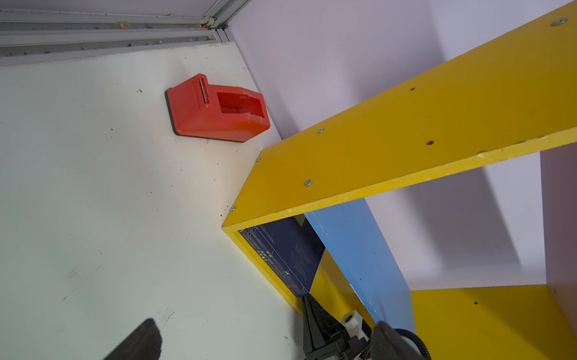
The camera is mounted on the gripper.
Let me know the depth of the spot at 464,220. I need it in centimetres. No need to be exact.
approximately 61 cm
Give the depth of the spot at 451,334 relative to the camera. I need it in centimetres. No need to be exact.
approximately 56 cm
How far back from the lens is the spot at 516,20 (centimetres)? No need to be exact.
approximately 44 cm
